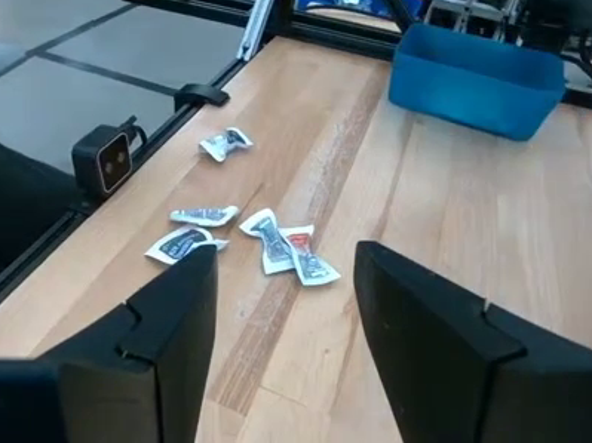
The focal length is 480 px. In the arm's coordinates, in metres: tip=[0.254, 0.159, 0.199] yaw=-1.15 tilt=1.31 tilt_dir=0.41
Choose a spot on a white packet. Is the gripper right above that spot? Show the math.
White packet: pixel (260, 225)
Going straight down, the gripper lands: below the picture
Gap right in the picture ≈ 0.013 m
Gap up in the picture ≈ 0.224 m
Picture right, in the arm's axes = (cos(yaw), sin(yaw)) = (cos(-1.15), sin(-1.15)) = (0.408, -0.913)
Picture up, in the arm's axes = (-sin(yaw), cos(yaw)) = (0.913, 0.408)
Move = gap right × picture right + gap up × picture up = 0.013 × (0.408, -0.913) + 0.224 × (0.913, 0.408) = (0.210, 0.080) m
Goal = tip + move = (0.254, 0.159) + (0.210, 0.080) = (0.464, 0.239) m
Distance to move = √(0.210² + 0.080²) = 0.225 m
Lined up (within 0.02 m)? 0.225 ≥ 0.02, so no
